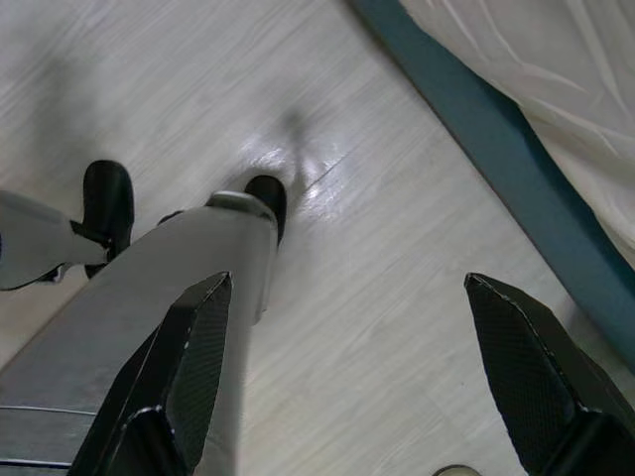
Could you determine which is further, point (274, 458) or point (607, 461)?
point (274, 458)

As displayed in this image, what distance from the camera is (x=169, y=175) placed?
61.6 centimetres

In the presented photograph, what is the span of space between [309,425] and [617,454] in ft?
2.361

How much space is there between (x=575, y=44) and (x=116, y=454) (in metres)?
0.301

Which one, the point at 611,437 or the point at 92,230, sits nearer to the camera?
the point at 611,437

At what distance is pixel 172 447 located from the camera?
0.072 metres

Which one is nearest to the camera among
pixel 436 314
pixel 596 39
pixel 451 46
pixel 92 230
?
pixel 596 39

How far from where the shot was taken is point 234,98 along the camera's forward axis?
0.600 m

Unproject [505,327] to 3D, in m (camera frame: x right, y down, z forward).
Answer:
(0.043, 0.022, 0.091)

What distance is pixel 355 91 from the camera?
607 millimetres

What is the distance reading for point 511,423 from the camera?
0.287 feet

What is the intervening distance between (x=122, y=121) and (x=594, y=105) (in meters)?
0.586

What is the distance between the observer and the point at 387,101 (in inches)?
24.11

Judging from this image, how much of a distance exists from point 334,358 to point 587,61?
0.566 metres

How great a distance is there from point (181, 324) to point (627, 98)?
286mm

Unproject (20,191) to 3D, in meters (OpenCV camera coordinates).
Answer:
(-0.445, -0.059, 0.600)

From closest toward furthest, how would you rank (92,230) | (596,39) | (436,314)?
(596,39) < (92,230) < (436,314)

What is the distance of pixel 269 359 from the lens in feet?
2.245

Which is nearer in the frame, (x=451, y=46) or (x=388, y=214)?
(x=451, y=46)

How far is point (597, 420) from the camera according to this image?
0.065 metres

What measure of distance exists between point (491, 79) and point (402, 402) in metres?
0.578

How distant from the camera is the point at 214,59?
588 millimetres

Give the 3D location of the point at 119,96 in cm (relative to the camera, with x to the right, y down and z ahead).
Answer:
(-29.1, -19.9, 59.0)
